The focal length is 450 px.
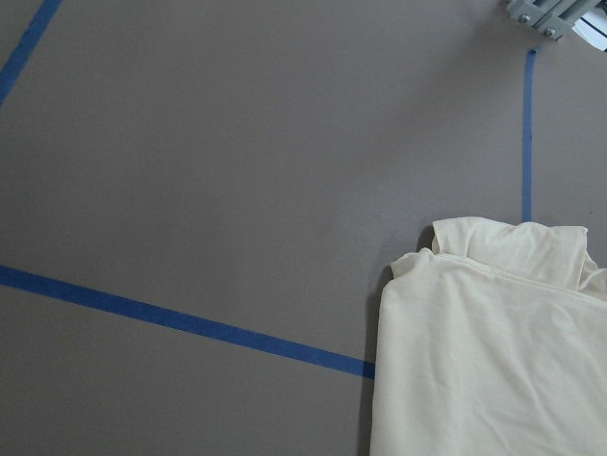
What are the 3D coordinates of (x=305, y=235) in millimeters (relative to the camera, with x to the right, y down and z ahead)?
(1, 5, 309)

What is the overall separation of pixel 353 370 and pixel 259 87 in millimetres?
214

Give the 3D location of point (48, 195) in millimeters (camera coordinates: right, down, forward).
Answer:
(-150, -19, 264)

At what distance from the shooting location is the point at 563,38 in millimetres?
477

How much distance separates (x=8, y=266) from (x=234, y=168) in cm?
14.5

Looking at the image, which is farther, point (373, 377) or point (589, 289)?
point (589, 289)

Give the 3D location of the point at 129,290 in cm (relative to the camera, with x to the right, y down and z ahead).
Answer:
(-10.2, 3.6, 26.2)

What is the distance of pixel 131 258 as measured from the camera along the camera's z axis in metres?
0.268

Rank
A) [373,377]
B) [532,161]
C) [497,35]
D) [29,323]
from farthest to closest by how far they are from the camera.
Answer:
[497,35] > [532,161] > [373,377] > [29,323]

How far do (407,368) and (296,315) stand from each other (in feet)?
0.269

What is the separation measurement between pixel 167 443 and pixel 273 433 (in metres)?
0.060

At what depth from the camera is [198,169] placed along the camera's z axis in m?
0.299

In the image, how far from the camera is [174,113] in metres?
0.307

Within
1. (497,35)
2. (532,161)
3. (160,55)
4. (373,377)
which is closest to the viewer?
(373,377)

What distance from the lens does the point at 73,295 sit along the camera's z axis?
0.251m

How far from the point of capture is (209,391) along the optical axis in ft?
0.846

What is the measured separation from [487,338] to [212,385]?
0.201 metres

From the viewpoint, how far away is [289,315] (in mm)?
287

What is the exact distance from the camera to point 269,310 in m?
0.284

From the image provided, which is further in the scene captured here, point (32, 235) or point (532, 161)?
point (532, 161)

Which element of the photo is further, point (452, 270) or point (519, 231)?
point (519, 231)

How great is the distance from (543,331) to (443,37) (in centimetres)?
27.4

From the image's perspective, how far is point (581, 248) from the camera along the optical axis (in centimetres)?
36.4
